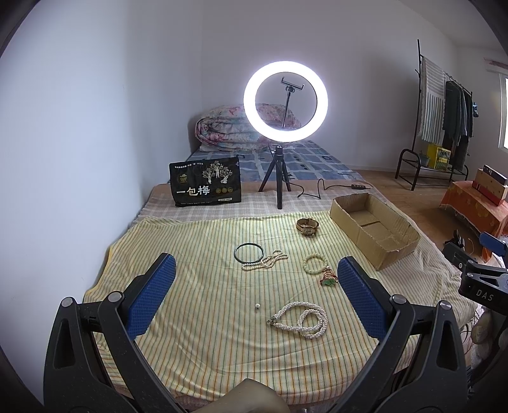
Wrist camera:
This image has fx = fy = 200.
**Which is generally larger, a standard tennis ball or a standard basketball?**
A standard basketball is generally larger than a standard tennis ball.

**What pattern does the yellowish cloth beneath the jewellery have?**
The yellowish cloth has a pattern of narrow stripes.

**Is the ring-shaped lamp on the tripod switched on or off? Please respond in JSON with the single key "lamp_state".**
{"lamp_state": "on"}

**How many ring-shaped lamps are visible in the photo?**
There is one ring-shaped lamp visible.

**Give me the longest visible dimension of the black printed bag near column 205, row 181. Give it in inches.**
That's around 9.2 in.

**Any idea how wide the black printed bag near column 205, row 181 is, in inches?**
Just about 5.9 in.

